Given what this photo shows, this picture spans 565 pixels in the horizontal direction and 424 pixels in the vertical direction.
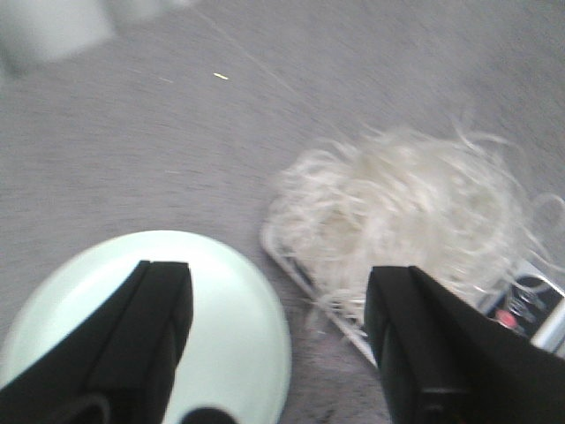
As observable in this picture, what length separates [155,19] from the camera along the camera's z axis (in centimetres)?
53.6

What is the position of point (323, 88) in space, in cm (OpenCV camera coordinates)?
(4.5, -11.5, 48.1)

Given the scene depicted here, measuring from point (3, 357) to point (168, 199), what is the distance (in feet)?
0.540

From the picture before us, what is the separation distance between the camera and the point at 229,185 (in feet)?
1.303

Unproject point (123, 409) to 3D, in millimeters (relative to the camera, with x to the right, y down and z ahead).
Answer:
(-25, 34, 68)

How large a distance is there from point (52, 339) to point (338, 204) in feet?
0.728

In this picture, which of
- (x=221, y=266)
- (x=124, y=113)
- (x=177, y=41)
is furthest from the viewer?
(x=177, y=41)

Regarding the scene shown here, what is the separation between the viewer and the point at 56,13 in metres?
0.453

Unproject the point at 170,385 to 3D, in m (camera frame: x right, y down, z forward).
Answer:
(-0.024, 0.041, 0.092)

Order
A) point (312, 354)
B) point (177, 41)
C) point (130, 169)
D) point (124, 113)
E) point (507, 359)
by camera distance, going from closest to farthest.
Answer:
1. point (507, 359)
2. point (312, 354)
3. point (130, 169)
4. point (124, 113)
5. point (177, 41)

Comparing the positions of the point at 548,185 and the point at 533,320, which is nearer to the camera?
the point at 533,320

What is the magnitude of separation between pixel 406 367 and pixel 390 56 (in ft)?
1.610

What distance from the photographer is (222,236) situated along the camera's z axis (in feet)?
1.201

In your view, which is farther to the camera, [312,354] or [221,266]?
[221,266]

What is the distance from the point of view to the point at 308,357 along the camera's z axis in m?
0.312

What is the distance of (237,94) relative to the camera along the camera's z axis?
0.468 metres

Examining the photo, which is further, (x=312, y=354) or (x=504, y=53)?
(x=504, y=53)

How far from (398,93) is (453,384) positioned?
17.49 inches

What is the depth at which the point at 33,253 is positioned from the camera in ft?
1.143

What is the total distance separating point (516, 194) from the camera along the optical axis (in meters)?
0.405

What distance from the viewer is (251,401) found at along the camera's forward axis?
0.290 m

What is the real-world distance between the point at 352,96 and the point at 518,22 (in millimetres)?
277

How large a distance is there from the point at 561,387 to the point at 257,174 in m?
0.351
